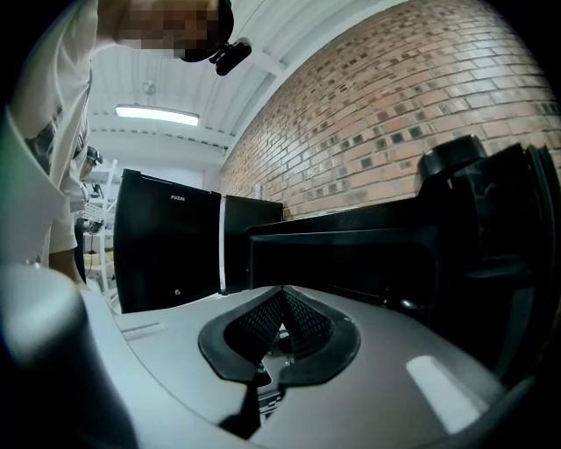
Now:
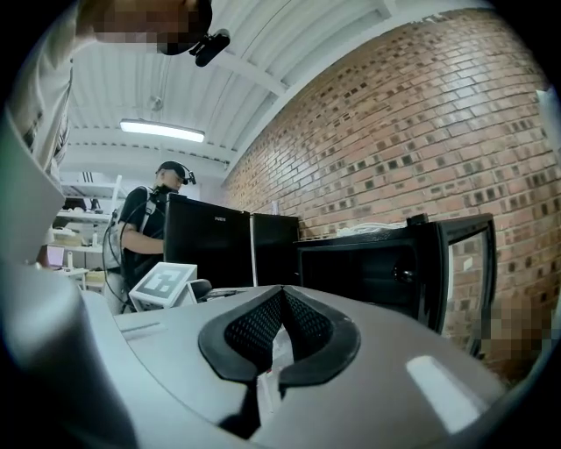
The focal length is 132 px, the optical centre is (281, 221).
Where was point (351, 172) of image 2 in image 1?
[345, 148]
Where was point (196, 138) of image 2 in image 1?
[191, 122]
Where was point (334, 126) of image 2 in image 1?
[328, 99]
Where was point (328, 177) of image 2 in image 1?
[318, 156]
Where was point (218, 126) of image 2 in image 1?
[216, 110]
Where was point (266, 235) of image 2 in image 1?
[239, 221]
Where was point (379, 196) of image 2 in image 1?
[379, 178]
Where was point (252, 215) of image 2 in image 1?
[223, 197]
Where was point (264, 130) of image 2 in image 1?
[260, 112]
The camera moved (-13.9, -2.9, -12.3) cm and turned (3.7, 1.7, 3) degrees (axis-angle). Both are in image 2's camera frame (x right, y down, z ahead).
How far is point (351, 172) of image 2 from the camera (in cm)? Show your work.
In image 1: (345, 148)
Lens distortion: too large to triangulate
Depth ≈ 66.6 cm
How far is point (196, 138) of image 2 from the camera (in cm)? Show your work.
In image 1: (191, 122)
Lens distortion: too large to triangulate
Depth ≈ 151.9 cm
